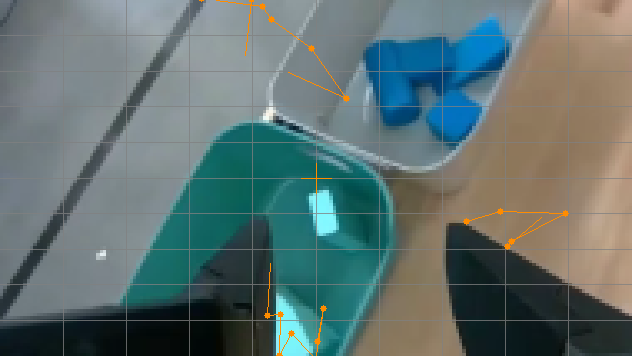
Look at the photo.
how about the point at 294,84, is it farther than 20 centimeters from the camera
yes
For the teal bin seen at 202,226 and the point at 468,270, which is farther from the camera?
teal bin seen at 202,226
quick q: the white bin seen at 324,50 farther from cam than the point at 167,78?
no
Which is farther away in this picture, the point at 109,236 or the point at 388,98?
point at 109,236
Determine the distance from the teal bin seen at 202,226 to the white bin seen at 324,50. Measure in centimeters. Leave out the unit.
16.0
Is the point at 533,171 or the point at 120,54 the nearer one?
point at 533,171
